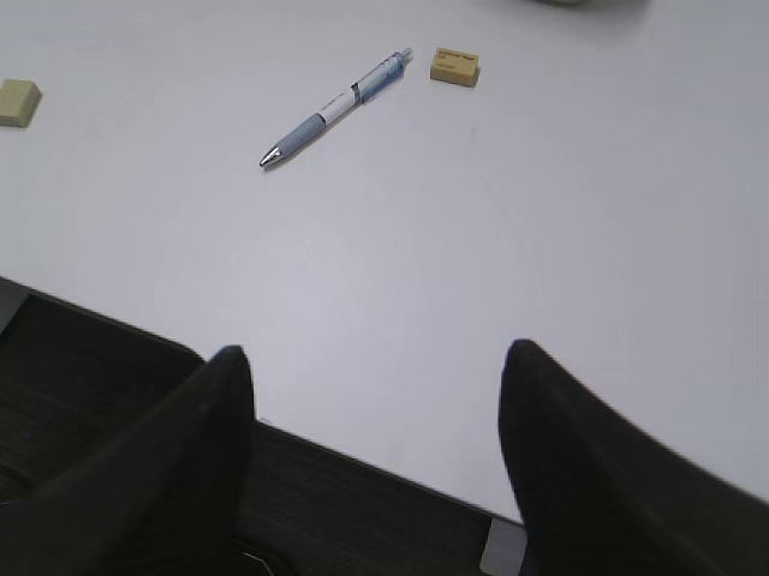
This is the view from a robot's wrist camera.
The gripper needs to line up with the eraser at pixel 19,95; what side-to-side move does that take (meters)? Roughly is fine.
left: 0.24 meters

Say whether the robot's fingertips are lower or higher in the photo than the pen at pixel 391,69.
lower

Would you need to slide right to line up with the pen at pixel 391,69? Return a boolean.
true

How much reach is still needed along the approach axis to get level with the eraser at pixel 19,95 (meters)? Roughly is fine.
~0.33 meters

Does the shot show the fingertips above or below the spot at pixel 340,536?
above

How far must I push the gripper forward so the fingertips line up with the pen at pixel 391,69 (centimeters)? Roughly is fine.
~35 centimeters

